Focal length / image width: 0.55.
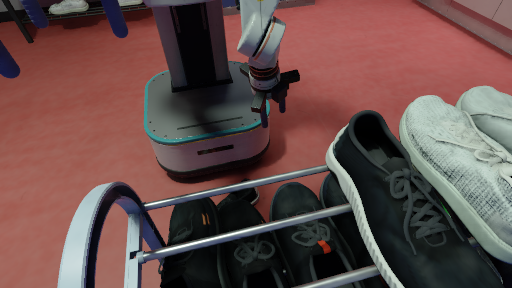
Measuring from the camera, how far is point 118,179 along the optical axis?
4.066ft

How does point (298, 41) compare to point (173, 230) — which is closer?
point (173, 230)

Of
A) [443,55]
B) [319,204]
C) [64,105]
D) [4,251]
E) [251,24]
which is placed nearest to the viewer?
[251,24]

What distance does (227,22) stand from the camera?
2308 millimetres

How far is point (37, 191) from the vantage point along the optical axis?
1206 mm

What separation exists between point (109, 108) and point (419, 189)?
5.279 ft

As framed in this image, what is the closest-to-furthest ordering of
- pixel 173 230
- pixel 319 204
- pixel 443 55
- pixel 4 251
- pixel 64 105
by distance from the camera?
pixel 173 230 → pixel 319 204 → pixel 4 251 → pixel 64 105 → pixel 443 55

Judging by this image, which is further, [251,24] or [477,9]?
[477,9]

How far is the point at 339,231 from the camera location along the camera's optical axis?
574 millimetres

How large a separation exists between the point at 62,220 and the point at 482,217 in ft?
4.223

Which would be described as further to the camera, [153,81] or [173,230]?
[153,81]

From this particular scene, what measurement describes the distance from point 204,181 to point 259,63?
760 millimetres

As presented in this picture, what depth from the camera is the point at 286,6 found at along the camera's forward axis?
8.091 feet

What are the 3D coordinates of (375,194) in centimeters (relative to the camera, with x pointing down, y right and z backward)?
(6.3, 14.9, -35.9)

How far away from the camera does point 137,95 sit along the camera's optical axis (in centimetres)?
165.6

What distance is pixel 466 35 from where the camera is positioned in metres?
2.062

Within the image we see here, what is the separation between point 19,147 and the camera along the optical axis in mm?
1388

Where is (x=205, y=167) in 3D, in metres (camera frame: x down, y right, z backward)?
(0.095, -0.203, -1.160)

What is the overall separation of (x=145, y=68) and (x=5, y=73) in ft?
5.595

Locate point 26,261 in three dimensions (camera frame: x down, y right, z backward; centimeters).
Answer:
(40.8, -79.7, -100.1)

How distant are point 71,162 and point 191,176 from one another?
0.589 m

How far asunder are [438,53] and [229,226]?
198.6 cm

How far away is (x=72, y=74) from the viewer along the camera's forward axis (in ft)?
5.998
